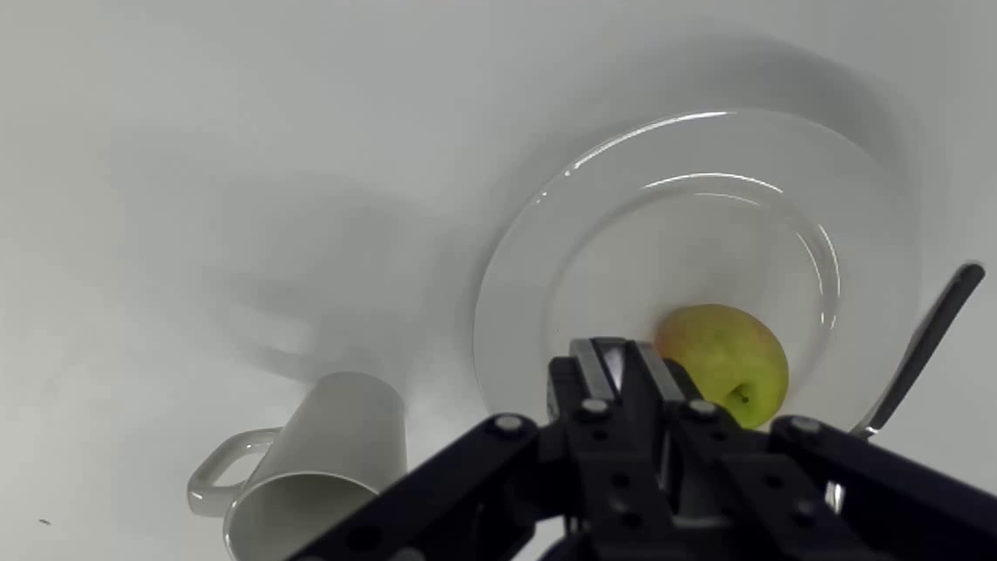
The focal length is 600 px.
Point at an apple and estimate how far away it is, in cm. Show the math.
Pixel: (724, 348)
Edges: (680, 308), (780, 406)
Size in pixels = sqrt((780 - 680)^2 + (406 - 308)^2) = 140 px
True size ≈ 7.1 cm
Depth = focal length * true size / size in pixels = 600 * 7.1 / 140 = 30.4 cm
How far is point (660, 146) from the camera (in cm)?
30.3
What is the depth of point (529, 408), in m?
0.366
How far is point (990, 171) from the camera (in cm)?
34.0
